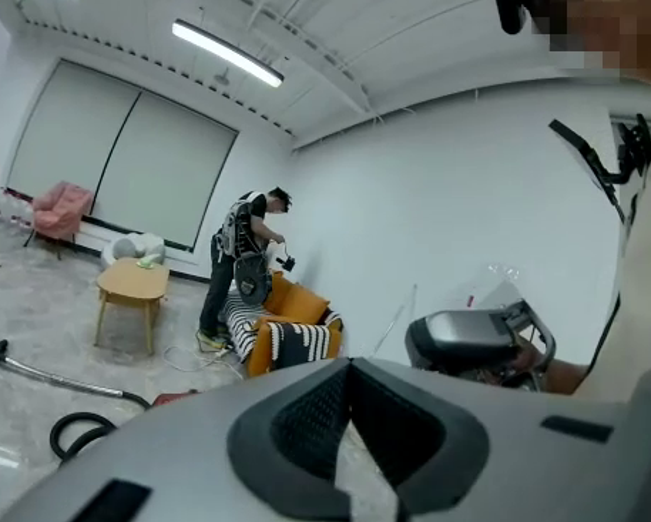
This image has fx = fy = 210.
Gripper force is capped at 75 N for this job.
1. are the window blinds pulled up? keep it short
No, they're down
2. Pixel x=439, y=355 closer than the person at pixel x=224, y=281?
Yes.
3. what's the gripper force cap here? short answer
75 N
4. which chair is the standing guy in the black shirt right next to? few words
the orange one
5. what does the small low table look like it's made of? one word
Wood
